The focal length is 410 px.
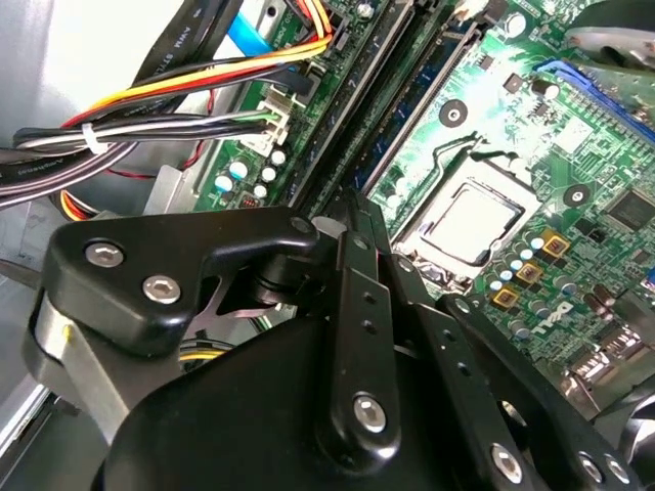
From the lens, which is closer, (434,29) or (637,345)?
(434,29)

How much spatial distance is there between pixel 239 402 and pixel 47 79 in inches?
7.55

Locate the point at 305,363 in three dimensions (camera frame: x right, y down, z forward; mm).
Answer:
(-4, 24, 79)

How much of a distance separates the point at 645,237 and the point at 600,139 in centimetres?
6.4

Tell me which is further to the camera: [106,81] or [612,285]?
[612,285]

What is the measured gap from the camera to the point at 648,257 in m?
0.207

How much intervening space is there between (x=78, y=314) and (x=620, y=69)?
0.522ft

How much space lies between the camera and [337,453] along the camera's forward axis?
0.062 metres

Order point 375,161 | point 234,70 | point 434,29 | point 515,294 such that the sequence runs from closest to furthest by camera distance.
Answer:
point 234,70 < point 434,29 < point 375,161 < point 515,294

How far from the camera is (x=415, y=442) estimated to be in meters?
0.072

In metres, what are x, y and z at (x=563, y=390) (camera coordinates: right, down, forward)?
(0.146, 0.091, 0.248)

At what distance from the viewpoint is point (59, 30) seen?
0.173 meters

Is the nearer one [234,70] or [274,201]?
[234,70]

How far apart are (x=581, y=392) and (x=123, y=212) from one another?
0.926 ft

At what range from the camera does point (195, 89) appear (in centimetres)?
11.9

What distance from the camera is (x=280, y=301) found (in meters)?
0.114

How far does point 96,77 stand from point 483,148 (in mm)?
176

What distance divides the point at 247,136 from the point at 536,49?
0.390 ft

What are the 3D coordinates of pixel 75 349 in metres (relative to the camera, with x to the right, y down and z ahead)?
(-0.045, 0.019, 0.072)

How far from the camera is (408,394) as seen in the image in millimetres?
83

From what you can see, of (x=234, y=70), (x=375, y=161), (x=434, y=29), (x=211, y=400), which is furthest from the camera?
(x=375, y=161)

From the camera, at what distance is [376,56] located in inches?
5.66

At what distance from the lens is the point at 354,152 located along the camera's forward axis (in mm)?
176
